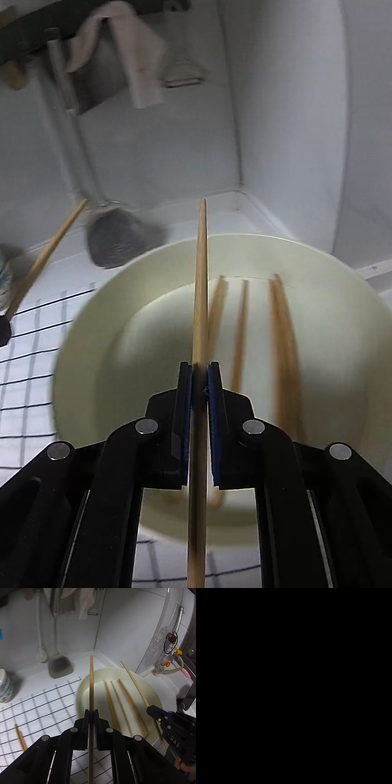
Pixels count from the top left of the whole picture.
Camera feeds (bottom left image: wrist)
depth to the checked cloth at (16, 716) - 200 mm
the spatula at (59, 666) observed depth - 316 mm
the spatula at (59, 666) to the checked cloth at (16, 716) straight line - 242 mm
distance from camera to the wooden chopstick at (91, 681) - 151 mm
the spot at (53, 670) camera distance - 309 mm
